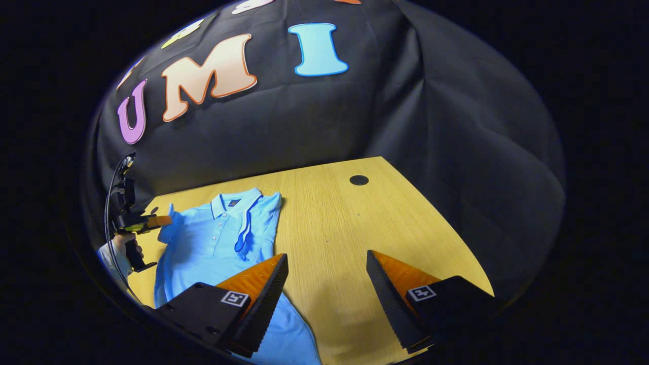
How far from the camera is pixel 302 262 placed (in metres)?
0.251

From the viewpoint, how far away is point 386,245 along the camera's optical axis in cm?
26.3

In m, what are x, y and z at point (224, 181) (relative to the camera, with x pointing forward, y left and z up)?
(0.517, 0.370, 0.022)

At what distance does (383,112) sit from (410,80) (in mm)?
212

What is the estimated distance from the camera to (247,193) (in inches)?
17.05

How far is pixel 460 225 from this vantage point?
1.881 feet

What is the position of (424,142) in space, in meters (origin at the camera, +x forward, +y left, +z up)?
(0.601, -0.441, 0.223)

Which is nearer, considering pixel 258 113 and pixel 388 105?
pixel 258 113

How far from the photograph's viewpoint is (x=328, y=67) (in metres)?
0.367

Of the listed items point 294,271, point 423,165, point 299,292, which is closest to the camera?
point 299,292

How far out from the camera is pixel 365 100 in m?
0.458

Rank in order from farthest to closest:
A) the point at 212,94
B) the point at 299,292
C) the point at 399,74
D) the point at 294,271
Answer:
the point at 399,74
the point at 212,94
the point at 294,271
the point at 299,292

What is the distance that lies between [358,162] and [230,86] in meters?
0.509

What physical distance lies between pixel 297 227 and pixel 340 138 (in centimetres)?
36.5

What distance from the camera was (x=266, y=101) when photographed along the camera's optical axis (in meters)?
0.393

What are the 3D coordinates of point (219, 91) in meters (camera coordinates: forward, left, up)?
(0.324, 0.312, 0.320)

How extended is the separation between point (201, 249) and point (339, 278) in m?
0.305

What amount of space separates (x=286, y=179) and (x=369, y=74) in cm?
48.5

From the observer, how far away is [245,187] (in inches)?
18.80

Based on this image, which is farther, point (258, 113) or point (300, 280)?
point (258, 113)

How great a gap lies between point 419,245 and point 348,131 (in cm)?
44.1

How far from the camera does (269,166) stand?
52.5cm
